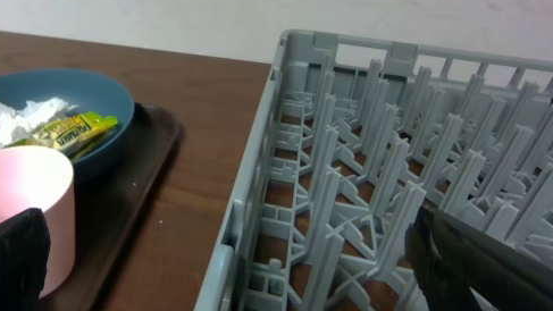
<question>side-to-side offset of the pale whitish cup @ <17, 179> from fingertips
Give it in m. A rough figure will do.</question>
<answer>left 0.14</answer>
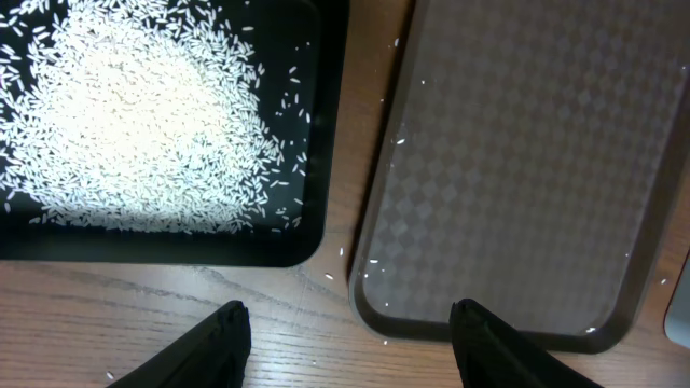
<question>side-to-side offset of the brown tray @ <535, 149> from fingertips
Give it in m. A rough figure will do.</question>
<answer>right 0.16</answer>
